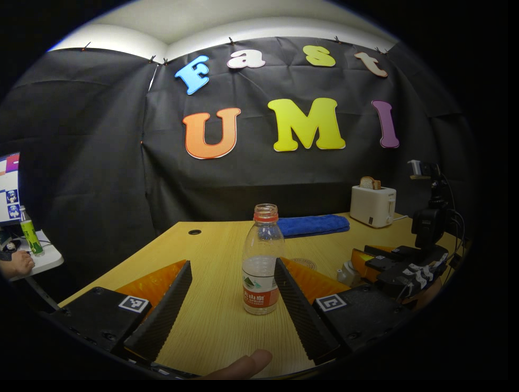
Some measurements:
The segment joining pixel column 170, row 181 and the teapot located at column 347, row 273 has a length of 82.0 cm.
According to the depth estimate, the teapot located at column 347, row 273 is 23.2 cm from the camera.
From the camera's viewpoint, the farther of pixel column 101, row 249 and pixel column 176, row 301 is pixel column 101, row 249.
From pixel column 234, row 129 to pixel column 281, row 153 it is 25.0 cm.
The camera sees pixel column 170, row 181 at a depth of 76.7 cm.
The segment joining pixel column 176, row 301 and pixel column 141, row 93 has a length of 112.2 cm.
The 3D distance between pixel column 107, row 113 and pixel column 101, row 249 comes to 75.3 cm.
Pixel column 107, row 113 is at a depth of 51.0 cm.
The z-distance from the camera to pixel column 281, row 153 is 71.7 cm.
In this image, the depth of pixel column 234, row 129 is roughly 73.3 cm.
